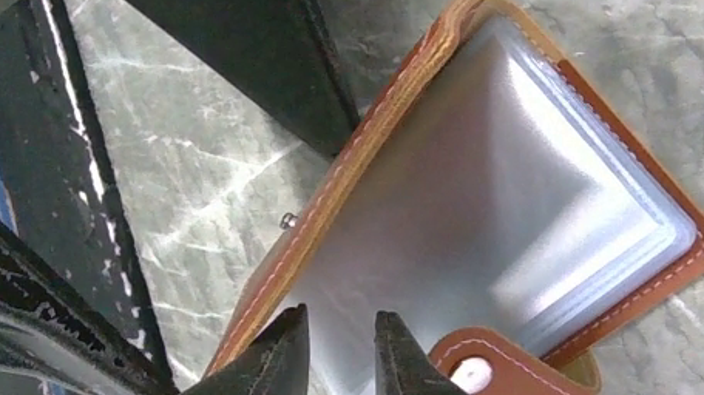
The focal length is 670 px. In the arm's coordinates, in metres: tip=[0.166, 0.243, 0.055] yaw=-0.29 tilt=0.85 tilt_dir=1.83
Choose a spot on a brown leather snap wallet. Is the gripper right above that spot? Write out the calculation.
Brown leather snap wallet: pixel (499, 221)
Where the gripper would land: (428, 283)
Error right in the picture ≈ 0.030 m
Error up in the picture ≈ 0.023 m
Picture right, in the arm's axes = (cos(yaw), sin(yaw)) = (cos(-0.29), sin(-0.29)) = (0.958, -0.286)
Picture up, in the arm's axes = (-sin(yaw), cos(yaw)) = (0.286, 0.958)
Move = error right × picture right + error up × picture up = 0.030 × (0.958, -0.286) + 0.023 × (0.286, 0.958) = (0.035, 0.013) m
Target = tip + move = (0.166, 0.243) + (0.035, 0.013) = (0.201, 0.256) m
Distance to move = √(0.035² + 0.013²) = 0.037 m
Lined up (within 0.02 m)? 0.037 ≥ 0.02, so no
